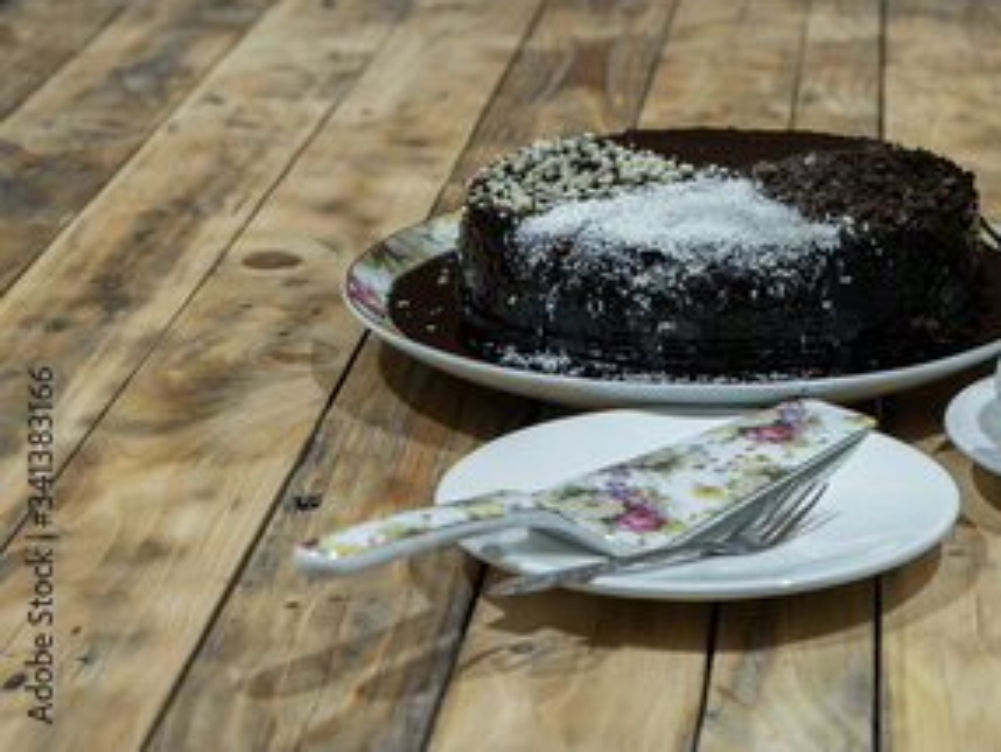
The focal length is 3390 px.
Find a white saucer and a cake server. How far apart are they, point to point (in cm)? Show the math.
White saucer: pixel (817, 557), depth: about 112.5 cm
Cake server: pixel (624, 491), depth: about 114.0 cm
Difference across the image: about 6.8 cm
Depth difference = 114.0 - 112.5 = 1.5 cm
Straight-line distance = sqrt(difference across the image^2 + depth difference^2) = sqrt(6.8^2 + 1.5^2) = 7.0 cm
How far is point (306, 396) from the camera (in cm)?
131.9
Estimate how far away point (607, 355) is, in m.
1.267
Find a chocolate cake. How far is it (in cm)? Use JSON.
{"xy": [715, 250], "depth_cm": 125.4}
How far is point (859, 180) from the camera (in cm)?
132.3
